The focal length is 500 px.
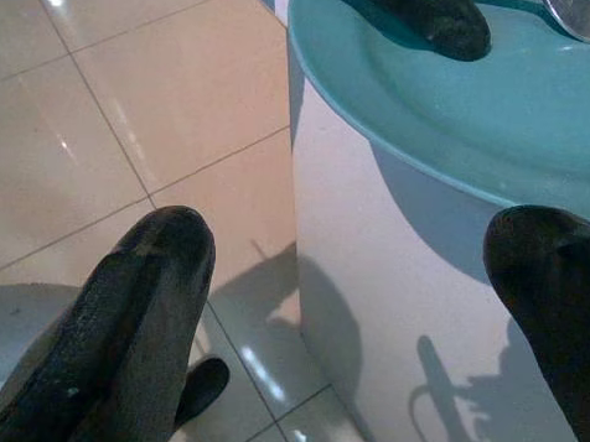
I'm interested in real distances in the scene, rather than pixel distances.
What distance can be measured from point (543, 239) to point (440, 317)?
0.875 ft

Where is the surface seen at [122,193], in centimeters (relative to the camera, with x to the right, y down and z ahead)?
(-34.9, -5.7, 104.0)

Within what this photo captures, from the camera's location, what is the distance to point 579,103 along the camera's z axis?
169mm

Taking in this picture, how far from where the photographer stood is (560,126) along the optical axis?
16.5 centimetres

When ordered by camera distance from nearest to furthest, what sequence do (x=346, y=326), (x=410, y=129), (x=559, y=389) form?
(x=559, y=389), (x=410, y=129), (x=346, y=326)

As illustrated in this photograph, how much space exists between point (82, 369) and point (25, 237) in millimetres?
1066

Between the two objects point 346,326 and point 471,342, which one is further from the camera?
point 346,326

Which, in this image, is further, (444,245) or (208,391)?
(208,391)

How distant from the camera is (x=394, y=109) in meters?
0.165

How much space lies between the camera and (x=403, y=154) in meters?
0.144

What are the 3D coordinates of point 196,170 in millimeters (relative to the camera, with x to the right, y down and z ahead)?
(-204, -107, 1060)

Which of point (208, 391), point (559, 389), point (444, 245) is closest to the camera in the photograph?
point (559, 389)

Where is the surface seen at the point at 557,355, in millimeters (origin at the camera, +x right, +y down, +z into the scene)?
(42, 22, 82)

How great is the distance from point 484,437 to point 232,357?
0.583m

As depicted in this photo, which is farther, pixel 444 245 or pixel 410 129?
pixel 444 245

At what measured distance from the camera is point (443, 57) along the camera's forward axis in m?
0.188

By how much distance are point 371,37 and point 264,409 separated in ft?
2.587

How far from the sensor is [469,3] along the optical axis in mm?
176

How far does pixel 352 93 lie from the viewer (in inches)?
6.54

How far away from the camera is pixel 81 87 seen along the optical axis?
118.7cm

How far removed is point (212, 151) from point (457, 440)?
78.4 cm

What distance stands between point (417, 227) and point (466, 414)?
0.599 ft

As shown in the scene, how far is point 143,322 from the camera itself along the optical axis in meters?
0.069
